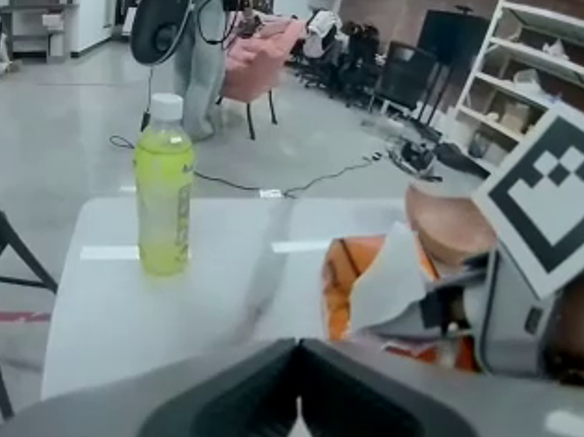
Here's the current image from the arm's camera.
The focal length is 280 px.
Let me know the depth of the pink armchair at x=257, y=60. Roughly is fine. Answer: Estimated at 169 cm.
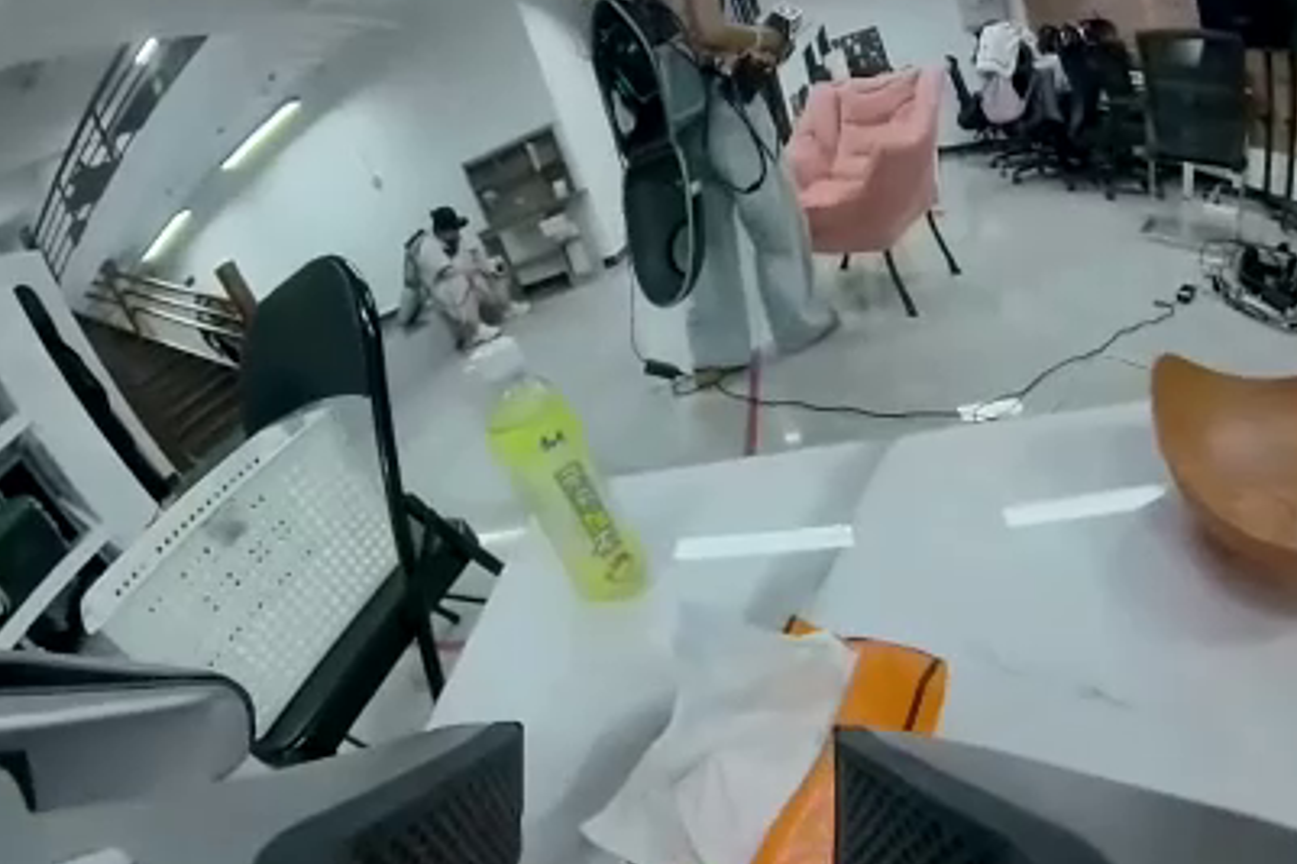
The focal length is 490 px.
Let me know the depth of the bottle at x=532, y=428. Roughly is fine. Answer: Estimated at 30 cm.
